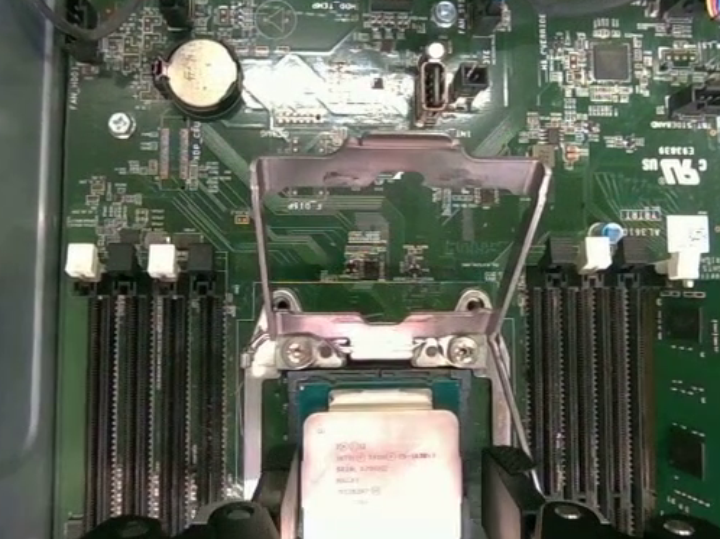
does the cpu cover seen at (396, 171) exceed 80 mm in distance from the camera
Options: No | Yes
Yes
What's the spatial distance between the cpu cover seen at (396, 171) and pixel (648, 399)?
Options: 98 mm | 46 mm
98 mm
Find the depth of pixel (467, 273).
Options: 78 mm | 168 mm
168 mm
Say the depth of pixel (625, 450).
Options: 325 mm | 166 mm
166 mm
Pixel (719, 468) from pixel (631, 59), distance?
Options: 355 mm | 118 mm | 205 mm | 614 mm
118 mm
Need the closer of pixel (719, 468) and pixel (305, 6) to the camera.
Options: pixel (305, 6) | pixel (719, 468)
pixel (719, 468)
